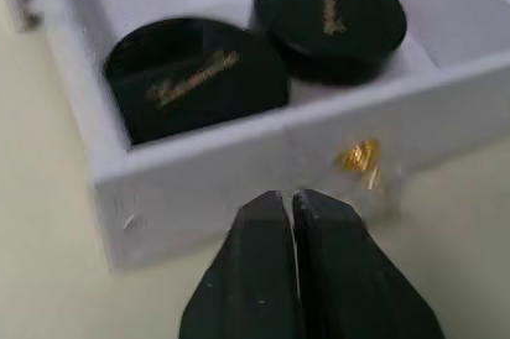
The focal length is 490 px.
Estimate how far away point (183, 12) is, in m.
0.197
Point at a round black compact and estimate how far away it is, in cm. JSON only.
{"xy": [334, 24], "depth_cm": 16.0}
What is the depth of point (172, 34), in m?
0.150
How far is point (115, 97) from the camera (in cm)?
13.4
